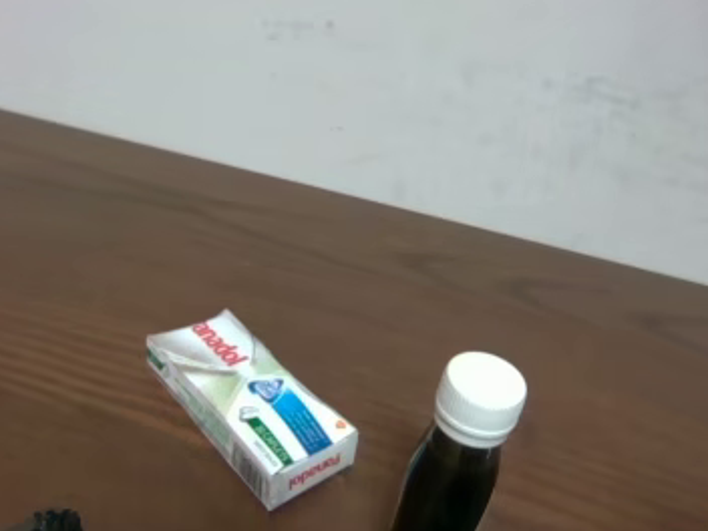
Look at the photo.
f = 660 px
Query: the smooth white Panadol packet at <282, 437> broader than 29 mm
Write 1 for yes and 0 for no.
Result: 1
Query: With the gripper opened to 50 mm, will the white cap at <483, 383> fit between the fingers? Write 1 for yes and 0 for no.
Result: 1
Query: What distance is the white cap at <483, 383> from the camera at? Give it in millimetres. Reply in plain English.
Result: The camera depth at the white cap at <483, 383> is 223 mm.
